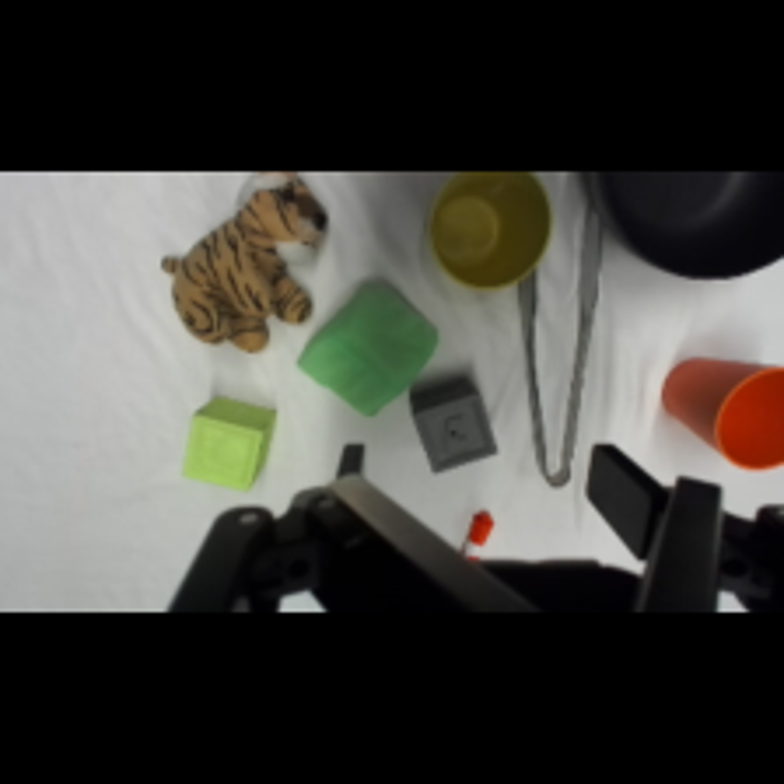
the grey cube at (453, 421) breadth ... 5 centimeters
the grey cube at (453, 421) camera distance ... 34 centimeters
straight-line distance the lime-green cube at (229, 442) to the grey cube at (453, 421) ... 18 centimeters
